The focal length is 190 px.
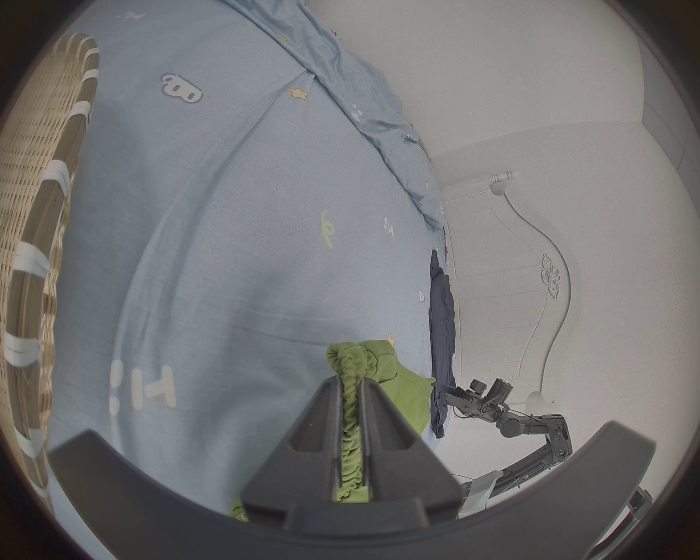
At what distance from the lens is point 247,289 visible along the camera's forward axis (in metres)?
0.14

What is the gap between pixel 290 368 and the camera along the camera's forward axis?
0.16 meters

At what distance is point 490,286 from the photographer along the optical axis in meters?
0.85

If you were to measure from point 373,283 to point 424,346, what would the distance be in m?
0.30

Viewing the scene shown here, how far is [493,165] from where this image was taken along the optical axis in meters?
1.03

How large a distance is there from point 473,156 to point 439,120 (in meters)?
0.39

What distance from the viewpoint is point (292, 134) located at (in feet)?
0.66

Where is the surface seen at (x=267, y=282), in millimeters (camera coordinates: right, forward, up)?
(-72, 157, -1)

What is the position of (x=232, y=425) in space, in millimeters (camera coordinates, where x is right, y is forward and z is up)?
(-89, 107, -110)

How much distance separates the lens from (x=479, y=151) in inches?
44.72

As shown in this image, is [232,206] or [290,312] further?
[290,312]

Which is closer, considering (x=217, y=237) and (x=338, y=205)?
(x=217, y=237)

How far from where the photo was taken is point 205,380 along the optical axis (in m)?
0.10

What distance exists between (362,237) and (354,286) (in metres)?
0.09

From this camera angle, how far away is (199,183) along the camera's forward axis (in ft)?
0.37

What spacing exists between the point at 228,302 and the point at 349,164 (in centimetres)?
29.5

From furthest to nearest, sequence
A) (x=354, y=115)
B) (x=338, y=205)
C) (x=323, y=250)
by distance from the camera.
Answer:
(x=354, y=115) > (x=338, y=205) > (x=323, y=250)

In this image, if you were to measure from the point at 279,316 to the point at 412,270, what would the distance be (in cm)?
39.7

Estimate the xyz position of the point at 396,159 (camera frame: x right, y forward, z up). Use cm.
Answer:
(13.3, 47.2, 34.3)

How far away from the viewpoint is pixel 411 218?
0.56 m

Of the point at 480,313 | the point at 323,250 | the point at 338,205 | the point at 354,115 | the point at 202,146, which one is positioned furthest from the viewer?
the point at 480,313

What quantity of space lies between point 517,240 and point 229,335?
4.048 feet
